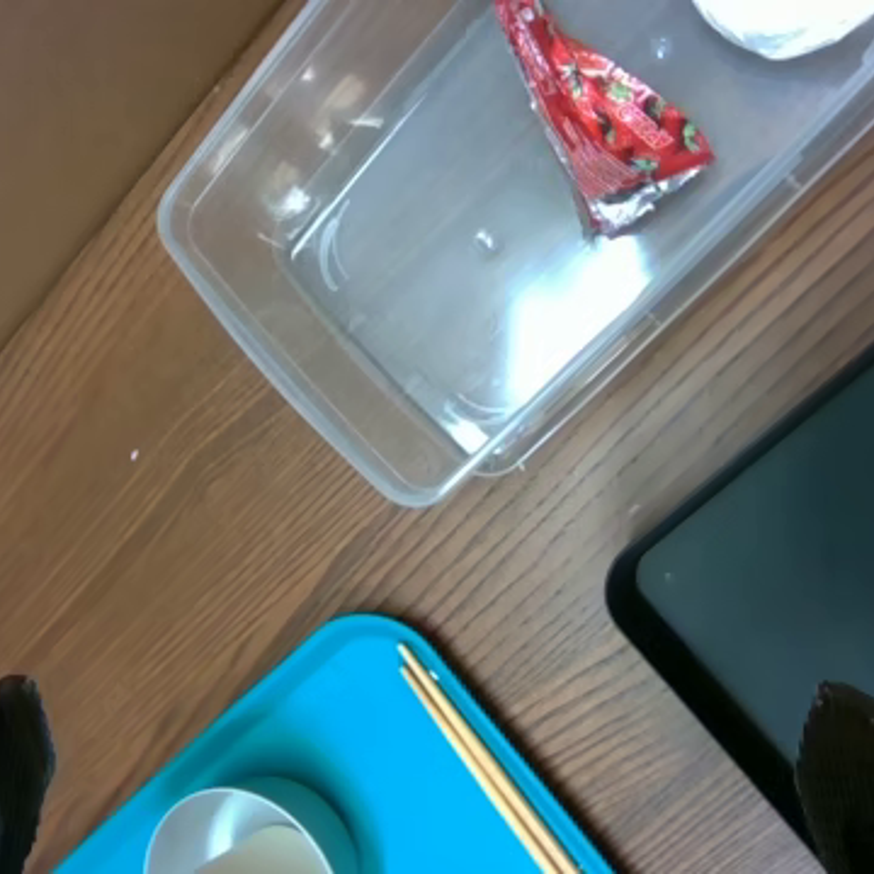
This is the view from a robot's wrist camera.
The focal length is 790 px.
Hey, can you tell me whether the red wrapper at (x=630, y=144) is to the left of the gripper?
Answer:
No
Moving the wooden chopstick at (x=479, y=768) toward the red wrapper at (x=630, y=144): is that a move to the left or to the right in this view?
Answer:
Right
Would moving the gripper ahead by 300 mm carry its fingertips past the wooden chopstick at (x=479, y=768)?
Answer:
Yes
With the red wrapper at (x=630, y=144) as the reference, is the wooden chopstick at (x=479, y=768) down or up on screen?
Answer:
Down
